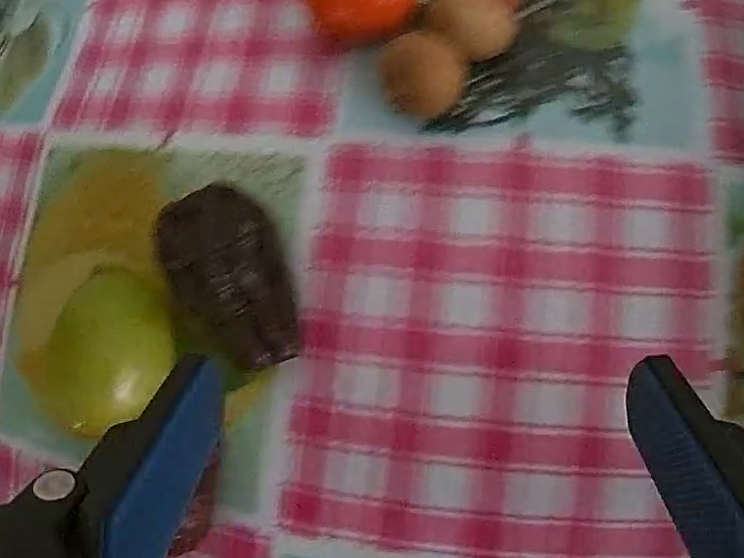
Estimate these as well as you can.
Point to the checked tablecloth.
x=503, y=275

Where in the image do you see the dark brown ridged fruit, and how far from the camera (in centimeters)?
x=229, y=275, 15.5 centimetres

